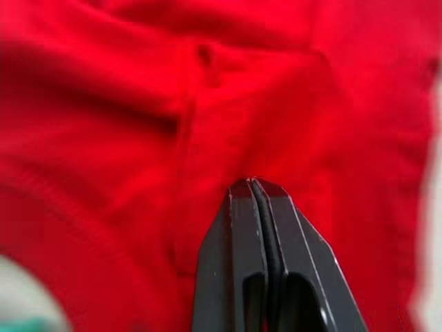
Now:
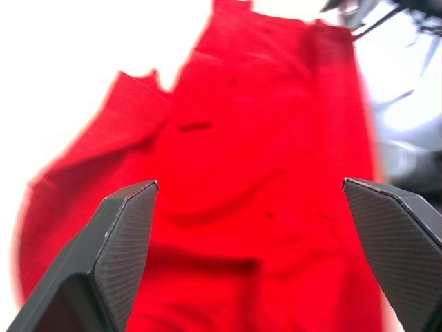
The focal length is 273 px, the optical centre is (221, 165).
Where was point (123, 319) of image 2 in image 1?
on the gripper
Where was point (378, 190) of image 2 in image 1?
on the gripper
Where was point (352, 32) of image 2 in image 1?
out of view
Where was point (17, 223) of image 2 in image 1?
out of view
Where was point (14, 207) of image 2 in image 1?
out of view
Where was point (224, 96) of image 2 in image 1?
out of view
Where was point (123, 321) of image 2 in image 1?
on the gripper
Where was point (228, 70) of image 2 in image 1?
out of view
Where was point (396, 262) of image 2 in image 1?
on the gripper
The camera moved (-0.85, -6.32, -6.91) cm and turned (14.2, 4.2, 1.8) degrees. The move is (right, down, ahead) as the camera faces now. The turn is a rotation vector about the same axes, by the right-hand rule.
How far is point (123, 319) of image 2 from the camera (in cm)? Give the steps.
In image 1: it moves with the camera, so can't triangulate
Estimated depth: about 6.8 cm
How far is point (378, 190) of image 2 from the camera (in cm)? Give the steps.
In image 1: it moves with the camera, so can't triangulate
Estimated depth: about 8.4 cm
